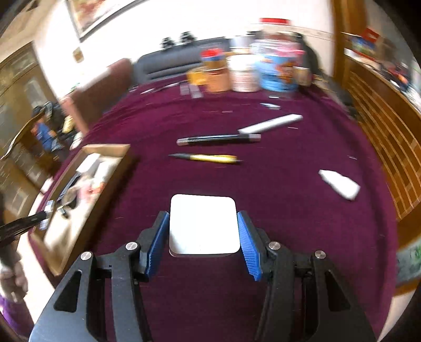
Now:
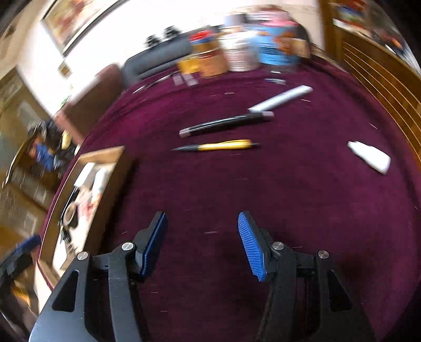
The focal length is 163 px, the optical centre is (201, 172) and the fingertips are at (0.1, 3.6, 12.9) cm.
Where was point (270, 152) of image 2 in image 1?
[251, 170]
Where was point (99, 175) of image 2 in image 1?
[103, 166]
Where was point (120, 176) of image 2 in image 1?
[121, 171]
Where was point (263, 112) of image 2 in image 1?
[250, 135]
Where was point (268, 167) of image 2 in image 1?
[247, 182]
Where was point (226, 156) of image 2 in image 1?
[212, 168]
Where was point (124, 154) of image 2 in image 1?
[128, 152]
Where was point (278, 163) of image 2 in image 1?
[255, 179]
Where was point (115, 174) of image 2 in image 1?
[119, 168]
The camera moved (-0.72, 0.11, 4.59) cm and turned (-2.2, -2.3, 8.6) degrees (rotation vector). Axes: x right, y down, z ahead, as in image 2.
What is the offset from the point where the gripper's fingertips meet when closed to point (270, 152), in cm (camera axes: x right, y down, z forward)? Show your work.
Match in image 1: (251, 170)
Lens distortion: too large to triangulate
Estimated depth: about 19.9 cm
Right of the camera: about 9.0 cm
Down from the camera: about -2.6 cm
From the fingertips = (right, down, depth) - fingertips = (9.0, -2.6, 19.9) - (0.1, 3.6, 12.9) = (8.9, -6.2, 7.0) cm
Between the fingers? no
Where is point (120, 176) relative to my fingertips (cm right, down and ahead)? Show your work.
Match in image 1: (121, 171)
Lens distortion: small
Corrected for the turn = (121, 171) rotated by (2.2, 2.3, -8.6) degrees = (129, 176)
Parallax in x = 129 - 120 = 9 px, too small to triangulate
Estimated depth: about 25.9 cm
Right of the camera: about -14.2 cm
Down from the camera: about 0.7 cm
From the fingertips = (right, down, depth) - fingertips = (-14.2, 0.7, 25.9) - (0.1, 3.6, 12.9) = (-14.3, -2.9, 13.0) cm
Between the fingers? no
